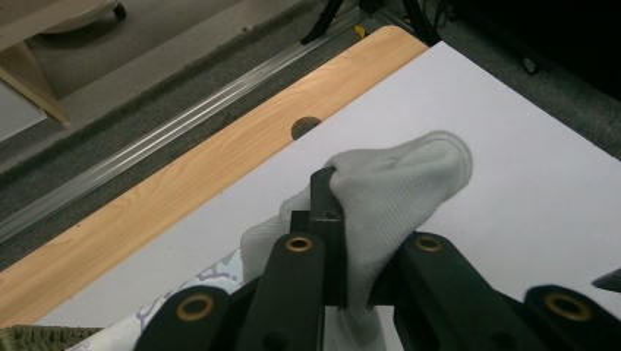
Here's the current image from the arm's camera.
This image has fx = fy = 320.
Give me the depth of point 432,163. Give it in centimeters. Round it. 8 cm.
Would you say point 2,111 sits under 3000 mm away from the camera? Yes.
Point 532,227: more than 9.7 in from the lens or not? Yes.
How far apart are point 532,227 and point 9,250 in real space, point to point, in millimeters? 1468 mm.
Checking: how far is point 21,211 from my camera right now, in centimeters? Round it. 110 cm.
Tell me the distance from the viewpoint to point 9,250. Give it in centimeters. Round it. 107 cm.
